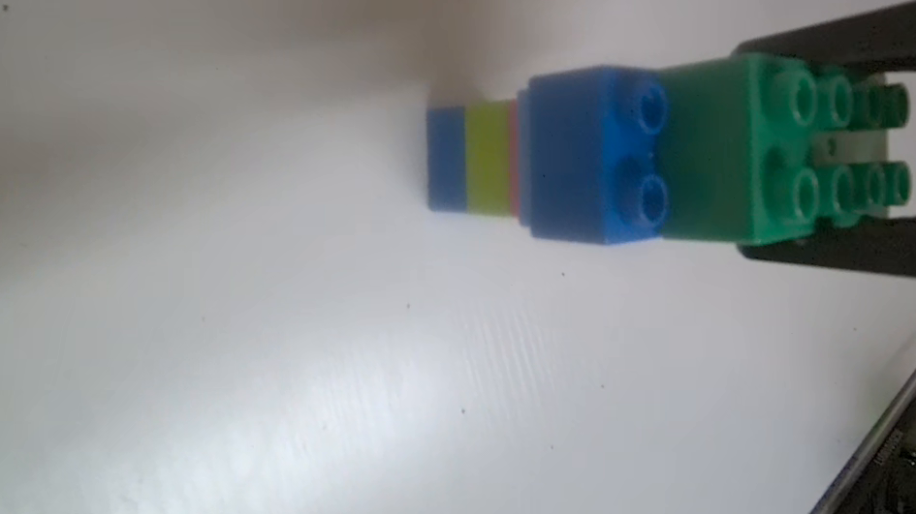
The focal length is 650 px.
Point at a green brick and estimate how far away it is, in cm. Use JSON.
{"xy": [775, 162], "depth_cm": 13.1}
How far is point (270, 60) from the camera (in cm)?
18.0
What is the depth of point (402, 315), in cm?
20.9
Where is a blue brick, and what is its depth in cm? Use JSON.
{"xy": [594, 190], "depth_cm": 14.4}
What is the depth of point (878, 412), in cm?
45.1
